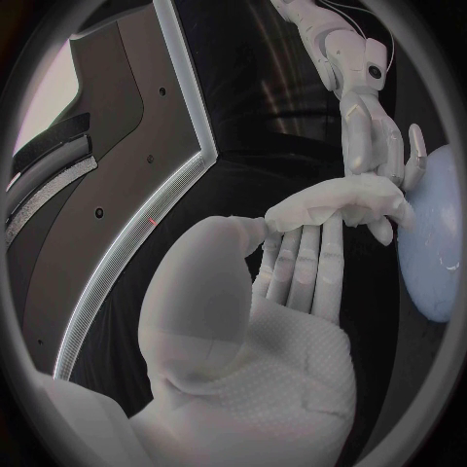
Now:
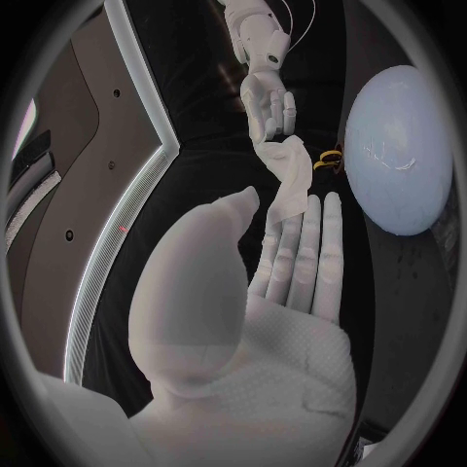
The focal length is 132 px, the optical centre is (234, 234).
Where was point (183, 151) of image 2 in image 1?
[220, 160]
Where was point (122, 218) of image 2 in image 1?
[152, 210]
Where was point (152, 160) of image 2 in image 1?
[189, 162]
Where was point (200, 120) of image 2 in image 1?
[241, 134]
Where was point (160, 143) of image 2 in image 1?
[199, 148]
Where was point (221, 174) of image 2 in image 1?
[255, 193]
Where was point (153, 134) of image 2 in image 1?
[193, 138]
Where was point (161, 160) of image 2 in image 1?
[198, 164]
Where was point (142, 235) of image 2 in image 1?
[169, 233]
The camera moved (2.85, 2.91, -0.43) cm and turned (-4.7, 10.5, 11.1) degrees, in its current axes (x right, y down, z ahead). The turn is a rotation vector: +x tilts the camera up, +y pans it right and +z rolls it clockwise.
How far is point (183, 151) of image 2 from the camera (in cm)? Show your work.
In image 1: (220, 160)
Lens distortion: too large to triangulate
Depth ≈ 148.6 cm
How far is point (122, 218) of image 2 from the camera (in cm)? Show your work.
In image 1: (152, 210)
Lens distortion: too large to triangulate
Depth ≈ 103.4 cm
